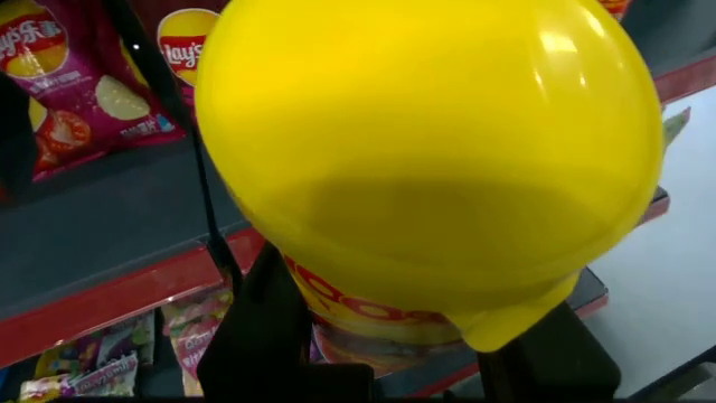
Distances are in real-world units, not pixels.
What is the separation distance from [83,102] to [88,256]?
6.39 inches

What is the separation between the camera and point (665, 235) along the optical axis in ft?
4.254

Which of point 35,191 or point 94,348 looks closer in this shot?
point 35,191

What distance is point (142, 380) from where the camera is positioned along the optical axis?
639 mm

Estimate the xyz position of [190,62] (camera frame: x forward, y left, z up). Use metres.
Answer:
(0.229, 0.107, 0.091)

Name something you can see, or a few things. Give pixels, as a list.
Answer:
- yellow lid (425, 146)

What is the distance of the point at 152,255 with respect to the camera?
31.2cm

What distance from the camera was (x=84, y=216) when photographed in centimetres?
35.8

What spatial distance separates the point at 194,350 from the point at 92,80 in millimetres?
463

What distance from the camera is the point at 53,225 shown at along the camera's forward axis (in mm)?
355

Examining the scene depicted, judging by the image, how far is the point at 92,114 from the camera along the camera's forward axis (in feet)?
1.226

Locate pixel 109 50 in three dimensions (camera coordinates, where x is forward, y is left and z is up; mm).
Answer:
(408, 283, 175)

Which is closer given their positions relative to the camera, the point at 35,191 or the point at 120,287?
the point at 120,287

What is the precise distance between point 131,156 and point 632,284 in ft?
4.712

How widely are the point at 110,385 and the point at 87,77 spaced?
51.6 centimetres

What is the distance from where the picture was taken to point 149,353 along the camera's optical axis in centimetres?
65.8

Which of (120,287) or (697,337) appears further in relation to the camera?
(697,337)

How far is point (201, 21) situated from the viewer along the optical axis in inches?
8.30
